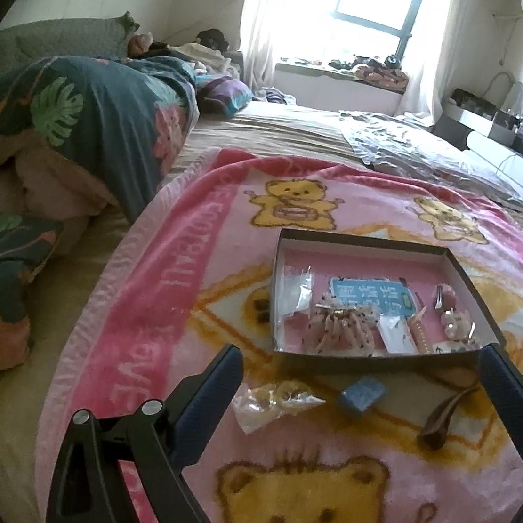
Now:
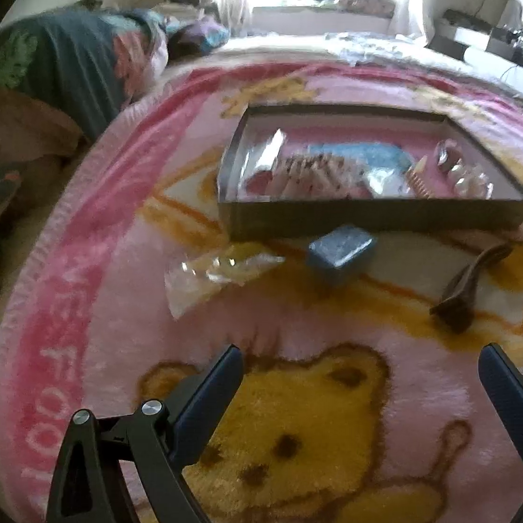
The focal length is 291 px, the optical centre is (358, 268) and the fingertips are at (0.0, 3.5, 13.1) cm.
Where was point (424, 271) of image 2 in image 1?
[415, 406]
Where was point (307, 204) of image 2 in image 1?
[340, 359]
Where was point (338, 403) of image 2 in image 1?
[357, 492]
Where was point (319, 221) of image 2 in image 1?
[346, 368]
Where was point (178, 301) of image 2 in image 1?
[246, 422]
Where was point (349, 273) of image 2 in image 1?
[367, 412]
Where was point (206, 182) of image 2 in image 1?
[248, 307]
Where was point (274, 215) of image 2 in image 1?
[315, 362]
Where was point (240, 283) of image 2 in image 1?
[293, 414]
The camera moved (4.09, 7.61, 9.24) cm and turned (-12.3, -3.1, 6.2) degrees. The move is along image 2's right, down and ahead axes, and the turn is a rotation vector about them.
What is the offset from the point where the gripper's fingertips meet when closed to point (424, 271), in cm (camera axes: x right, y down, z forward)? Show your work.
Match in image 1: (415, 406)
Lens distortion: too large to triangulate
Estimated depth: about 22.1 cm
Right of the camera = (x - centre x) * depth / focal length = (424 - 358) * 22.1 / 291 = 5.0 cm
Down from the camera = (y - centre y) * depth / focal length = (271 - 268) * 22.1 / 291 = 0.2 cm
From the fingertips = (right, down, depth) - fingertips = (5.0, 0.2, 22.1) - (0.0, 3.5, 13.1) = (5.0, -3.3, 9.0) cm
Between the fingers? no
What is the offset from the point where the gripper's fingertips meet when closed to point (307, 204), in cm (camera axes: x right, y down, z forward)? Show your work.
Match in image 1: (340, 359)
Lens distortion: too large to triangulate
Estimated depth: about 20.2 cm
Right of the camera: about -3.7 cm
Down from the camera: about -4.6 cm
From the fingertips = (right, down, depth) - fingertips = (-3.7, -4.6, 20.2) - (0.0, 3.5, 13.1) = (-3.7, -8.1, 7.1) cm
Between the fingers? no
